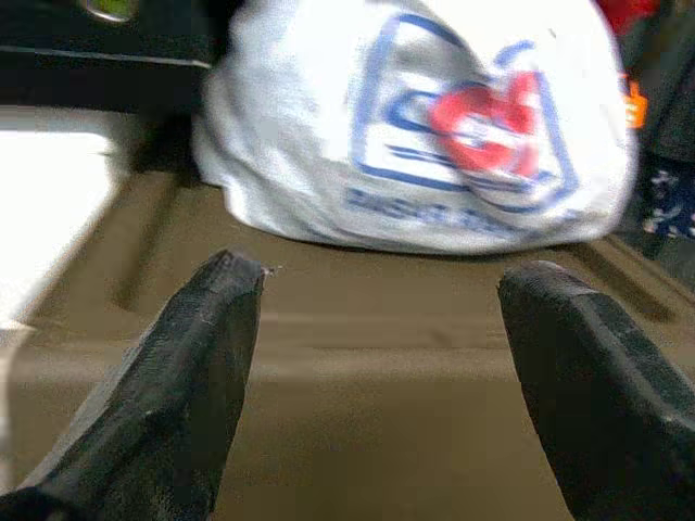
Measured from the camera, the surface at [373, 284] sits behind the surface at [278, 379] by 8.3 cm.
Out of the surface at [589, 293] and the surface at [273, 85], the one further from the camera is the surface at [273, 85].
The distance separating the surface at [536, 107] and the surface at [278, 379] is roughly 20.8 cm.
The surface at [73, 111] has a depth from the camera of 26.3 cm.
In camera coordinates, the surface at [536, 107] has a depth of 25.6 cm.
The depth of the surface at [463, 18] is 24.0 cm.
